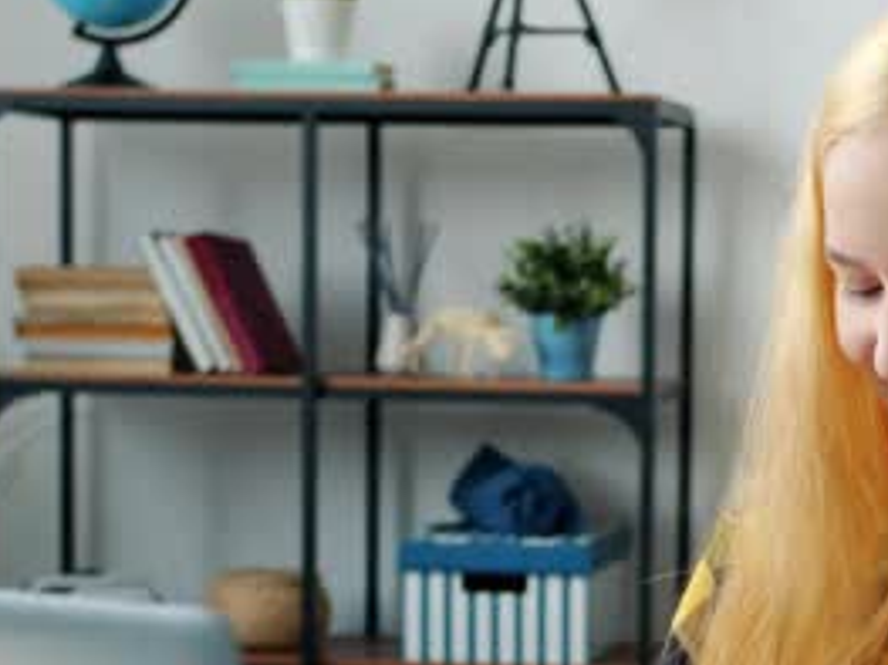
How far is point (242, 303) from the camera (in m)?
4.12
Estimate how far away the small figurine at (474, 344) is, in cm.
417.4
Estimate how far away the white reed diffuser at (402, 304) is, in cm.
415.0
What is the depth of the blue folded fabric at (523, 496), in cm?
415.6
